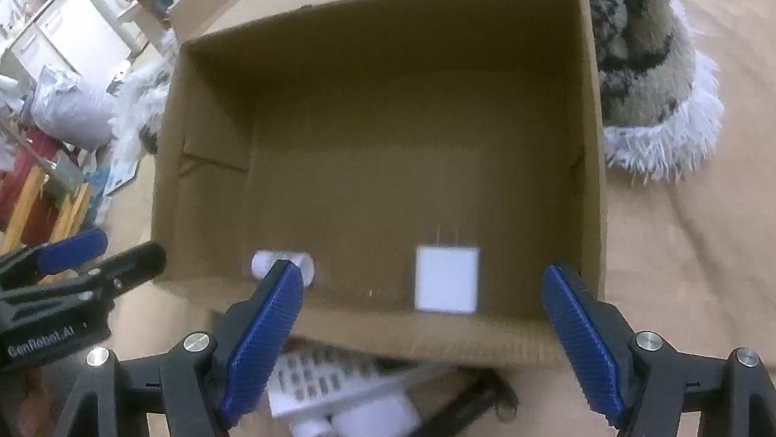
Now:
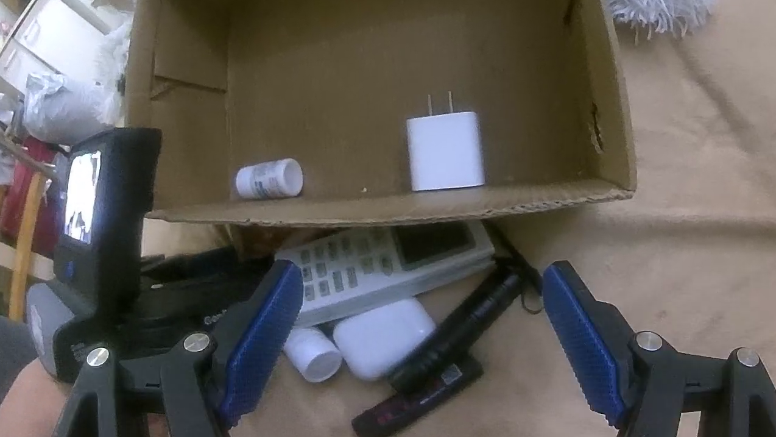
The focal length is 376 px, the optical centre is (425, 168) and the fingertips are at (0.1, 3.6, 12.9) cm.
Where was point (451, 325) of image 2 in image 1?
[434, 421]
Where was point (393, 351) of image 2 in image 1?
out of view
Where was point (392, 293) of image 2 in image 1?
[387, 389]
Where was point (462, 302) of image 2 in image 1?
[445, 404]
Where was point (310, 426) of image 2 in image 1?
out of view
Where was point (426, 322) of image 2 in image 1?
[414, 416]
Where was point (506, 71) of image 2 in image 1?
[510, 212]
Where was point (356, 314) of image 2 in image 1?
[353, 408]
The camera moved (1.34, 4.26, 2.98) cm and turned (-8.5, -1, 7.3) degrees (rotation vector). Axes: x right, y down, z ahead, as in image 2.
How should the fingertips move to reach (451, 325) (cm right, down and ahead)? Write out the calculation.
Same point in image 1: (434, 421)
Lens distortion: too large to triangulate
Estimated depth ≈ 18.1 cm
Right of the camera ≈ 1.3 cm
Down from the camera ≈ 8.1 cm
Offset = (right, down, depth) − fingertips = (1.3, 8.1, 18.1) − (0.1, 3.6, 12.9) = (1.2, 4.5, 5.2) cm
Would closing now pinch that exact spot? no
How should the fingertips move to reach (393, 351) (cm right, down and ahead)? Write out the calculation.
Same point in image 1: out of view, so can't triangulate
Estimated depth ≈ 18.3 cm
Right of the camera ≈ -1.7 cm
Down from the camera ≈ 9.8 cm
Offset = (right, down, depth) − fingertips = (-1.7, 9.8, 18.3) − (0.1, 3.6, 12.9) = (-1.8, 6.2, 5.4) cm
Would closing now pinch that exact spot? no
